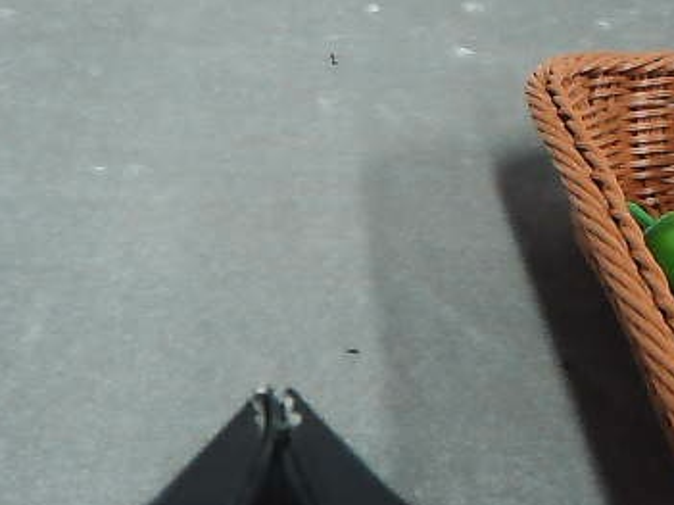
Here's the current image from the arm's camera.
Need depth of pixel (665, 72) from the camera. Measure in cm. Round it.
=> The depth is 36 cm.
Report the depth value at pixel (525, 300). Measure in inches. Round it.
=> Around 13 in.
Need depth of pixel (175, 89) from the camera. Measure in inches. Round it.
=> Estimated at 18 in.
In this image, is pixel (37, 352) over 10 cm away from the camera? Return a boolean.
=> True
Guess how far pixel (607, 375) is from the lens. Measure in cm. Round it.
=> Around 30 cm.
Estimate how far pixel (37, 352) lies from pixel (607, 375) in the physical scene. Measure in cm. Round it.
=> Roughly 20 cm in a straight line.
